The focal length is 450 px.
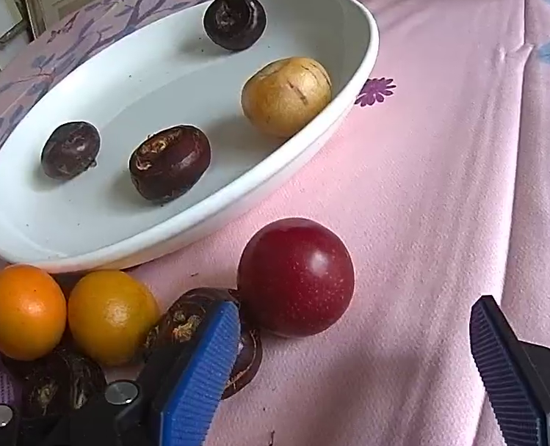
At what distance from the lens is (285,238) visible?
0.141 m

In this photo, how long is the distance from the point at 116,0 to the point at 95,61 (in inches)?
11.77

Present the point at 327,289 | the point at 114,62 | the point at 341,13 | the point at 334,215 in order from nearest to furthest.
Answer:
the point at 327,289, the point at 334,215, the point at 341,13, the point at 114,62

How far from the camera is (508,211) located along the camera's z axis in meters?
0.153

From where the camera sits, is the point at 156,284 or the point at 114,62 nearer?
the point at 156,284

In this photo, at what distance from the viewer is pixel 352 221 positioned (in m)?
0.181

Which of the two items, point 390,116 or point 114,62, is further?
point 114,62

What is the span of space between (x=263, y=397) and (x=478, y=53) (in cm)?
20.9

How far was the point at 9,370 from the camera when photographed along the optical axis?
195 mm

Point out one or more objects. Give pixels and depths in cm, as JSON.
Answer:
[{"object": "dark red plum", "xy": [295, 279], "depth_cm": 13.6}]

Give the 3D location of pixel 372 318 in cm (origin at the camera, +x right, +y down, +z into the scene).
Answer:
(3.2, 3.3, 14.9)

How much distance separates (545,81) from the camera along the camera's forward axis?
0.188 m

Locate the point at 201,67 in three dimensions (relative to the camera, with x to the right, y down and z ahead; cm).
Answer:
(-5.6, -11.1, 31.2)

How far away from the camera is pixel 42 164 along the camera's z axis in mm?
259

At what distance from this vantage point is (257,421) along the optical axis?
141mm

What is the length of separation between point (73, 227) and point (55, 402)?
10.7 centimetres

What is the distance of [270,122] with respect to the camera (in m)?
0.195
